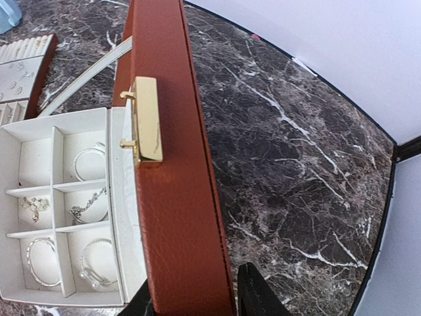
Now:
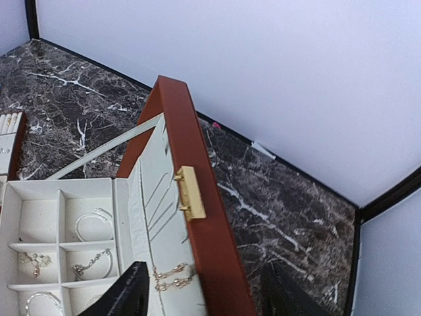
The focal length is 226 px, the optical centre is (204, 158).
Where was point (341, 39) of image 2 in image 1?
out of view
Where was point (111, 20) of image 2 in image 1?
out of view
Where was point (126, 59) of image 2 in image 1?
out of view
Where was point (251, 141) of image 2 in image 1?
[292, 57]
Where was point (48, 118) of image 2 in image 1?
[75, 34]
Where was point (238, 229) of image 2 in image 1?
[278, 141]
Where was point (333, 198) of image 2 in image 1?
[373, 127]
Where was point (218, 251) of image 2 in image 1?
moved
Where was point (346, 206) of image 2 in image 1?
[385, 138]
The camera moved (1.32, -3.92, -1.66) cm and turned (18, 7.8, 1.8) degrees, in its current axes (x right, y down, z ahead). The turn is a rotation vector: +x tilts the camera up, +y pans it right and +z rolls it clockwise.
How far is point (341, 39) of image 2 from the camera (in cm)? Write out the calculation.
In image 1: out of view, so can't triangulate
Depth by eye ≈ 29.2 cm
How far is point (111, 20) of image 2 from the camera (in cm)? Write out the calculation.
In image 1: out of view, so can't triangulate
Depth by eye ≈ 44.5 cm
